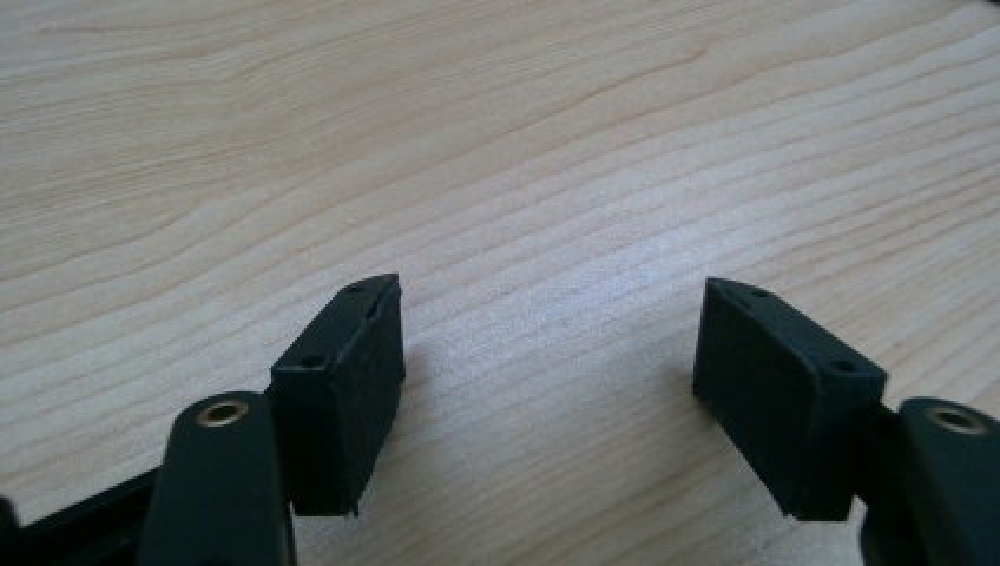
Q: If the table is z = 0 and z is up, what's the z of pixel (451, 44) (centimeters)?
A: 0.0 centimetres.
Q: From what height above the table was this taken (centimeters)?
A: 10.3 centimetres.
